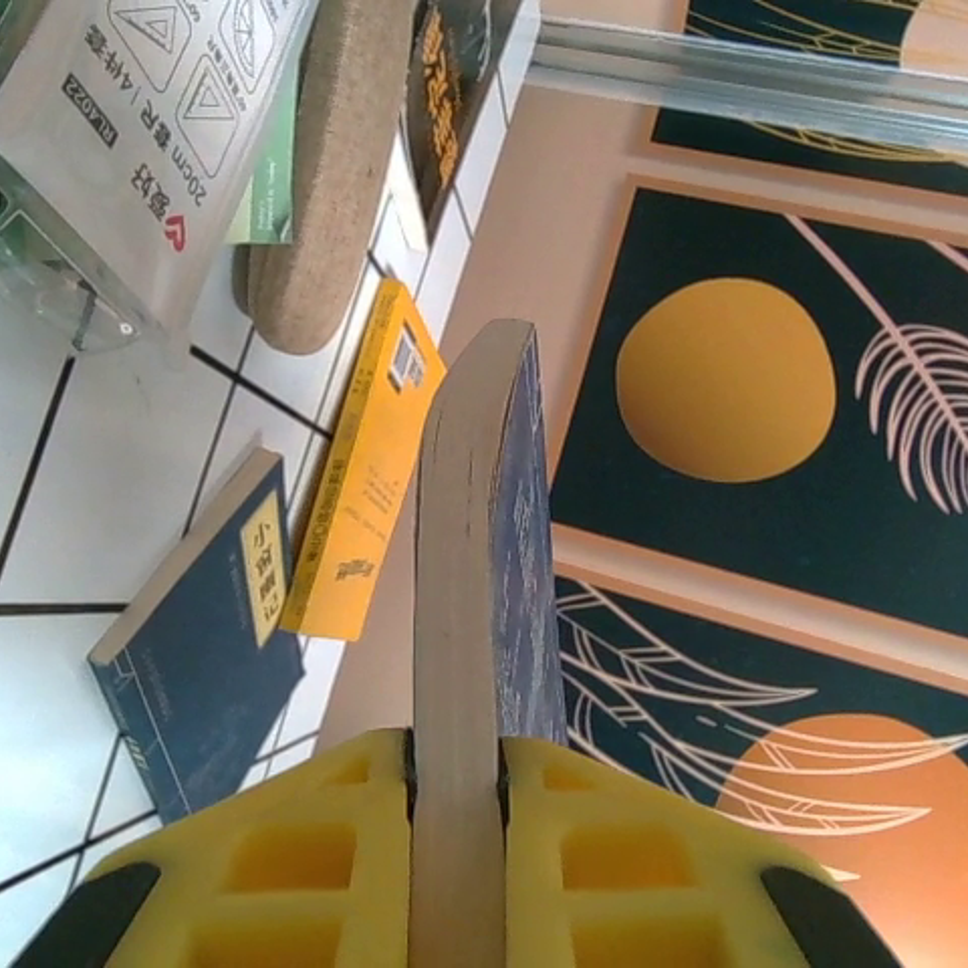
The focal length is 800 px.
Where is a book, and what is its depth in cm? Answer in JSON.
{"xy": [355, 505], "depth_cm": 47.3}
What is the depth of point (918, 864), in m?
0.598
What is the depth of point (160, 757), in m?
0.345
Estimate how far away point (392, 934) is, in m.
0.058
